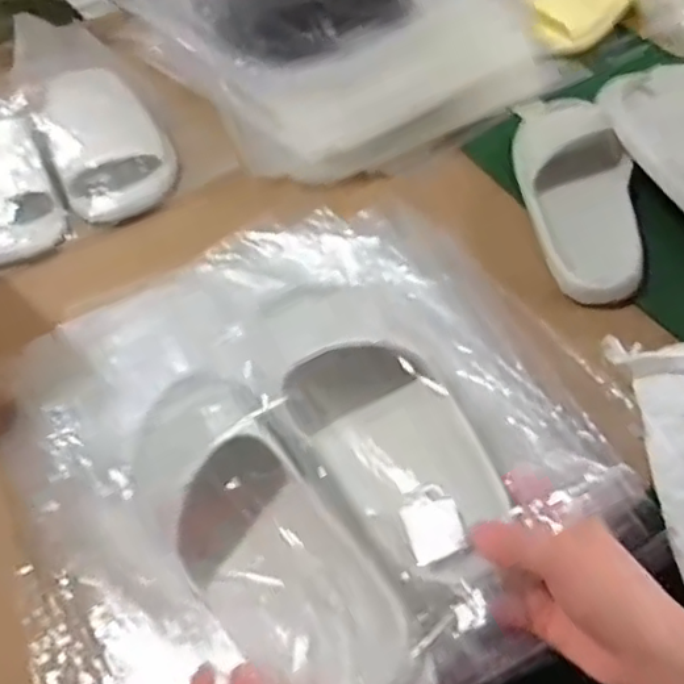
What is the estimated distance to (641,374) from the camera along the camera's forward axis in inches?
21.39

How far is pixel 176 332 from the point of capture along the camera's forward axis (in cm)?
67.1

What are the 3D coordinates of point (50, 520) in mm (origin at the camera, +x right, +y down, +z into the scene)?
(-198, 120, 599)

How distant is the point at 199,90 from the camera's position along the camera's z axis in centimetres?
92.4

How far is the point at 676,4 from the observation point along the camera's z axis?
911mm

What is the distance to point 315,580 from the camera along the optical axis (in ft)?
1.598

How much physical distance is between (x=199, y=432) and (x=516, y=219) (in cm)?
38.6

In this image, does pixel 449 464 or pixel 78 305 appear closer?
pixel 449 464

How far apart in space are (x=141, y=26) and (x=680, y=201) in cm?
73.0

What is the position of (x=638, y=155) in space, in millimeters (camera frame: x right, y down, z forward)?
(275, -172, 669)

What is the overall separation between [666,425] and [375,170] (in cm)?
42.0

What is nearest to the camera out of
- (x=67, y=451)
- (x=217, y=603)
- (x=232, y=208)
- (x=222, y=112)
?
(x=217, y=603)

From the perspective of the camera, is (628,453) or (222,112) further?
(222,112)

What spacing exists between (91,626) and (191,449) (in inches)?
4.71

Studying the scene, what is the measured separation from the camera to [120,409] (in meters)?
0.642

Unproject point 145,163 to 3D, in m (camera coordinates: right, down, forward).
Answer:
(-0.198, -0.186, 0.814)

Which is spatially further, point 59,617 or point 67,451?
point 67,451

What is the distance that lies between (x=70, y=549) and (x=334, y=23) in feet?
2.026

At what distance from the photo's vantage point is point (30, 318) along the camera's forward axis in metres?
0.754

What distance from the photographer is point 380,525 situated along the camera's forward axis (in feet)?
1.591

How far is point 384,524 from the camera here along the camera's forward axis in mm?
484

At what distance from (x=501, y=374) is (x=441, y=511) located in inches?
6.98

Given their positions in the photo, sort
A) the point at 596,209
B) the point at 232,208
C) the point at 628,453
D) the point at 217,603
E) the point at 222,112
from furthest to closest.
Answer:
the point at 222,112 → the point at 232,208 → the point at 596,209 → the point at 628,453 → the point at 217,603
